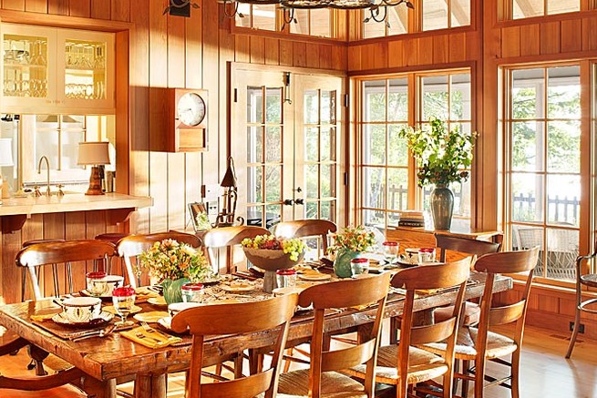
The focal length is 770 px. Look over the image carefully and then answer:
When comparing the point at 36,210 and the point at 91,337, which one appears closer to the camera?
the point at 91,337

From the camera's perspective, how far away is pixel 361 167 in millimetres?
7602

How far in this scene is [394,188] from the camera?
24.1 ft

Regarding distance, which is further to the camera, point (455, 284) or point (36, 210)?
point (36, 210)

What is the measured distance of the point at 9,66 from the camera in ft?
18.3

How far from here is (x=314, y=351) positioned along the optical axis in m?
3.07

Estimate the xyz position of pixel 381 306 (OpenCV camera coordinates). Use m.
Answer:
(0.35, 0.46, 3.37)

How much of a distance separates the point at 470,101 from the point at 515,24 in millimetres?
747

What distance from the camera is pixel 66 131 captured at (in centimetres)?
848

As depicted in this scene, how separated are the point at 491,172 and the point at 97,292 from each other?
13.1 ft

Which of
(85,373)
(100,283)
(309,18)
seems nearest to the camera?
(85,373)

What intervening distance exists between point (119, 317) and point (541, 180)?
412 centimetres

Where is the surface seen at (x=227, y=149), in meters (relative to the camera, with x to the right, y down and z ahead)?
(-0.62, -0.43, 6.68)

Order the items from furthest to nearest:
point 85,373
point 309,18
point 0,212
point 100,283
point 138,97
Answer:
point 309,18, point 138,97, point 0,212, point 100,283, point 85,373

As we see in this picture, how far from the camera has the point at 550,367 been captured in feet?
17.1

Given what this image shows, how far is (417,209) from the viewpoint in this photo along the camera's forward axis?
709 cm

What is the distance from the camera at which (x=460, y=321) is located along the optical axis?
3926 mm

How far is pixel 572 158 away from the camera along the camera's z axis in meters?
6.06

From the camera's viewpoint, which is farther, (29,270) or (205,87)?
(205,87)

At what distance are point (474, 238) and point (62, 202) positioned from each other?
3.19 m

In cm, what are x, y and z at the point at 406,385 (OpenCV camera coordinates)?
(48, 84, 354)

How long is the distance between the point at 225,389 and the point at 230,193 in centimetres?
380

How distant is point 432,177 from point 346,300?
11.4 ft
